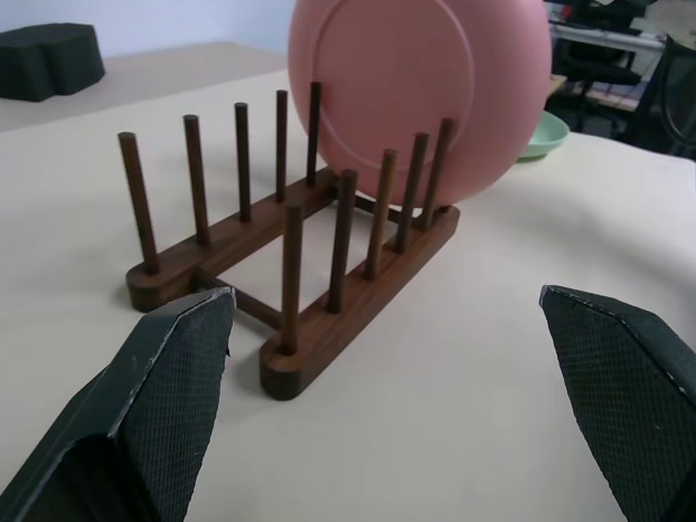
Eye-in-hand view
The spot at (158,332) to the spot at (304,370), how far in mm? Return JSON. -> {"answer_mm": 131}
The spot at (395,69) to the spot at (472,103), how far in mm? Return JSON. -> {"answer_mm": 54}
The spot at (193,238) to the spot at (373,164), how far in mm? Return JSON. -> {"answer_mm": 134}
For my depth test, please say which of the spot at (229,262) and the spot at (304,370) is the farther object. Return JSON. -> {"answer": "spot at (229,262)"}
